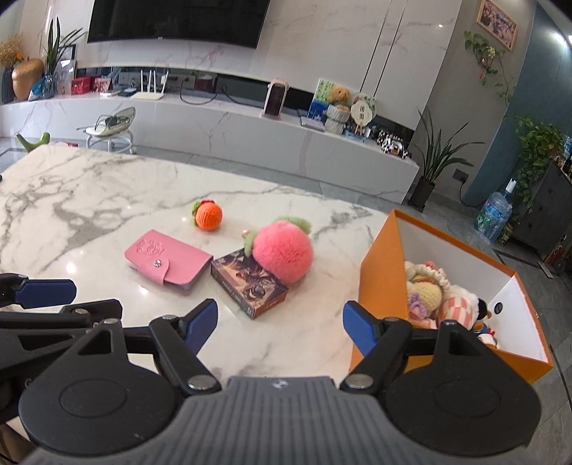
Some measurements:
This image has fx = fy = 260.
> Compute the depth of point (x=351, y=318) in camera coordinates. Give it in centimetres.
approx. 12.2 centimetres
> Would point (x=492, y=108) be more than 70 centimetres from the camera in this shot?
yes
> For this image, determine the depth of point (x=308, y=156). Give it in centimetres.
approx. 152.3 centimetres
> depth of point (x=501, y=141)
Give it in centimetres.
approx. 158.7 centimetres
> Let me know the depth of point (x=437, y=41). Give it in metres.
approx. 1.182 metres
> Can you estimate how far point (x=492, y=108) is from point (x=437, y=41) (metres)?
approx. 0.731 metres
